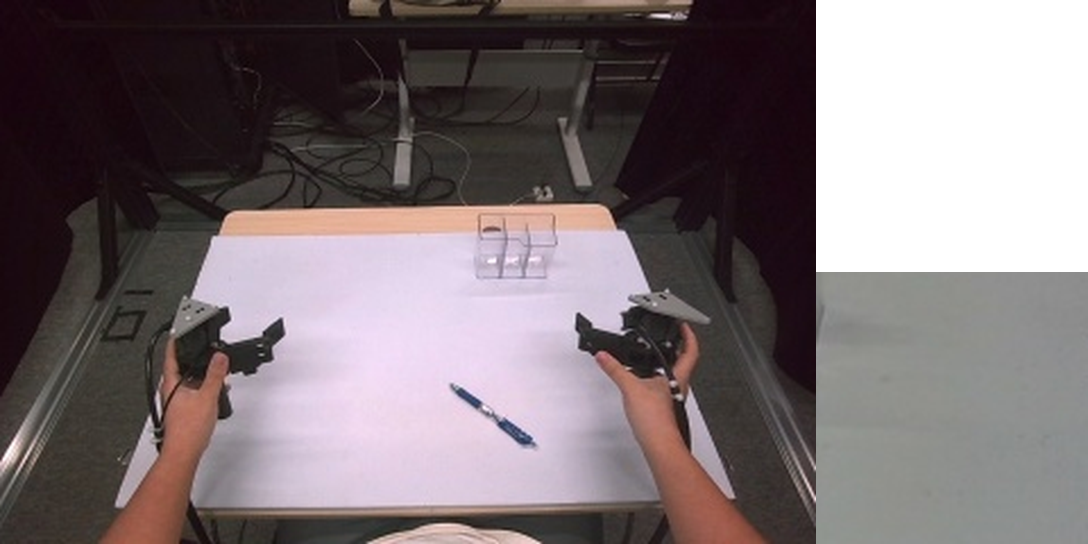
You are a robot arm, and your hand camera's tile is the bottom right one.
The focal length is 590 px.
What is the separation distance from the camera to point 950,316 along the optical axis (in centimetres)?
31.8

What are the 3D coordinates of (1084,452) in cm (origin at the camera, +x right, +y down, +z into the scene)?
(5.1, 1.9, 25.9)

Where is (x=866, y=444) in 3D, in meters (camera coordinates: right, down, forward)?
(-0.036, 0.015, 0.247)

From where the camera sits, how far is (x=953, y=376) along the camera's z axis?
0.935 ft

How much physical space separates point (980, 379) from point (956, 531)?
0.284ft

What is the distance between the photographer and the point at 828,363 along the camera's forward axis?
11.09 inches

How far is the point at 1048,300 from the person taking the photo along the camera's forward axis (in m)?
0.337

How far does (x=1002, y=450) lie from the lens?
254mm

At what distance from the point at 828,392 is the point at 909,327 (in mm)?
62

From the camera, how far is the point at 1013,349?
30.4 centimetres

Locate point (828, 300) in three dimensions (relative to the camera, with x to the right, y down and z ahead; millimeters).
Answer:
(-67, -58, 317)

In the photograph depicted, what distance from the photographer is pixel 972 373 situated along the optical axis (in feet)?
0.943

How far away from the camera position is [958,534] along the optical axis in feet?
0.724

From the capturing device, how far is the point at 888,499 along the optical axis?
0.750 feet
